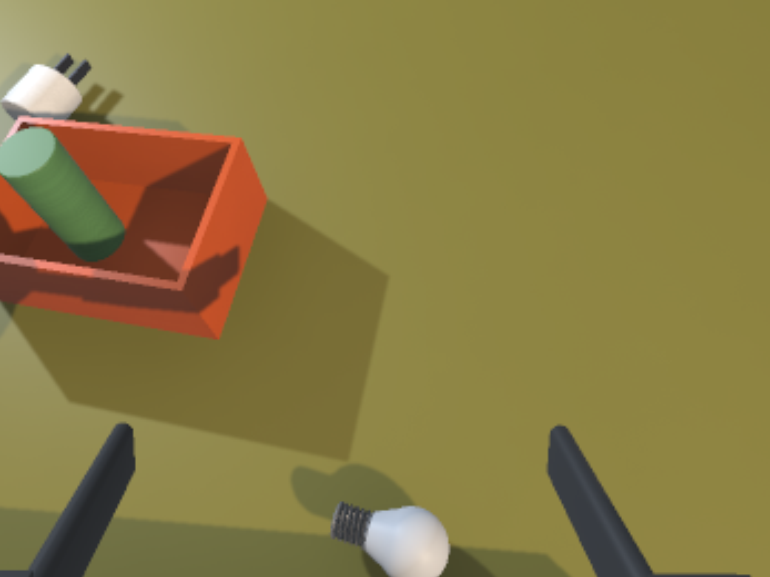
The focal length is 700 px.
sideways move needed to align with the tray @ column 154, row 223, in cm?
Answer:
Left 8.6 cm.
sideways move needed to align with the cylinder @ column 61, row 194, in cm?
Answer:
Left 10.9 cm.
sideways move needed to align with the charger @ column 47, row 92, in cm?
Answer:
Left 14.6 cm.
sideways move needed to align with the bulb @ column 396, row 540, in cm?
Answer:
Right 1.7 cm.
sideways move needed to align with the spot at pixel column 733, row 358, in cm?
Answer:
Right 14.0 cm.
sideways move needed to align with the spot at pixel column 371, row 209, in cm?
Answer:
Right 1.3 cm.
